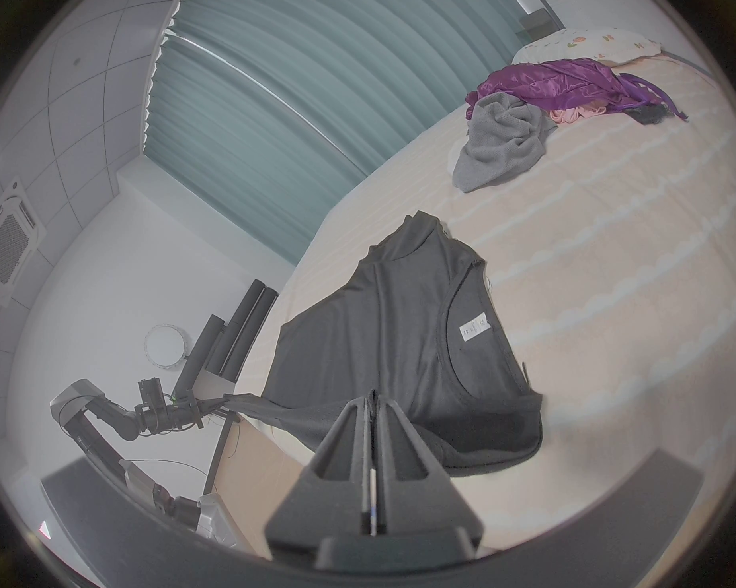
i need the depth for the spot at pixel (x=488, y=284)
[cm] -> 22
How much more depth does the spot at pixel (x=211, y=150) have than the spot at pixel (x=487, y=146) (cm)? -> 124
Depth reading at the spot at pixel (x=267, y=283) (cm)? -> 251
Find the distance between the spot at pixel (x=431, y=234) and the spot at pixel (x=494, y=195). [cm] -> 13
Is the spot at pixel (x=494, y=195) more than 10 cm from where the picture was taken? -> Yes.
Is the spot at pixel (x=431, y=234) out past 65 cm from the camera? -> No.
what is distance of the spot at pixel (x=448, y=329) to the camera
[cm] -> 23
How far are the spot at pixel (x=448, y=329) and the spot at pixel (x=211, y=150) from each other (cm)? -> 262
